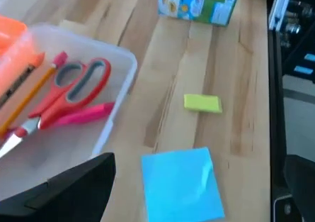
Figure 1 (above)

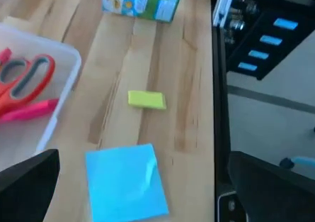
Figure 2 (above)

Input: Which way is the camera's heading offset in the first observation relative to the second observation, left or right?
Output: left
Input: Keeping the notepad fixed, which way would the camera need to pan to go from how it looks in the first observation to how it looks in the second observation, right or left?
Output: right
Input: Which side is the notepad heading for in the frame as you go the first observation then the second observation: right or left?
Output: left
